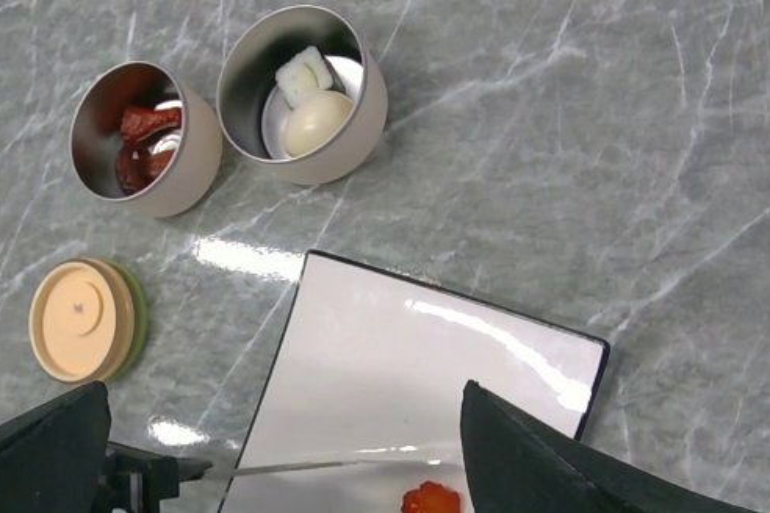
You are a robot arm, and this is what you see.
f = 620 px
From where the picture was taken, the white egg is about 44.4 cm away.
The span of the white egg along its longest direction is 5.6 cm.
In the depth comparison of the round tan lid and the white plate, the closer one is the white plate.
